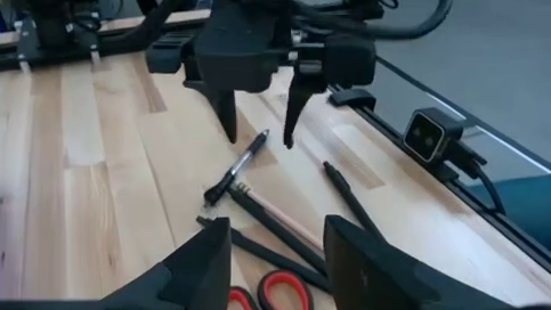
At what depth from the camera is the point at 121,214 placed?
0.332m

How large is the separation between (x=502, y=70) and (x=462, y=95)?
589mm

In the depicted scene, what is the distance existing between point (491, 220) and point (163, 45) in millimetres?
338

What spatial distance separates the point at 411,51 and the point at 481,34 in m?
0.829

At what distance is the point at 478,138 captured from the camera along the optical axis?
1997 mm

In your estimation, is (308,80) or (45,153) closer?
(308,80)

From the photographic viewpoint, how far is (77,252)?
0.968ft

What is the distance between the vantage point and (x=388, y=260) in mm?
77

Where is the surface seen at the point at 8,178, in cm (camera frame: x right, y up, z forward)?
(-27.8, -2.4, 36.1)

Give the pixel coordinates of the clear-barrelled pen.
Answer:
(242,161)

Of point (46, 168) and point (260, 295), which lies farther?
point (46, 168)

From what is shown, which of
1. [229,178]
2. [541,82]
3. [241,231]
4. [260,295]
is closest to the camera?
[260,295]

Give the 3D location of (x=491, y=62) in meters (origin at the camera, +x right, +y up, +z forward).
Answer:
(1.541, 0.665, 2.782)

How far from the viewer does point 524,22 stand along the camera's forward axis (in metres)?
3.517

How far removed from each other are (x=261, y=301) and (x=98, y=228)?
0.162 metres

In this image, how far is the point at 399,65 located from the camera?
2658 mm

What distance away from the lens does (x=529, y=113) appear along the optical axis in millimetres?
2225

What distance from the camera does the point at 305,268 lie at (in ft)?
0.959
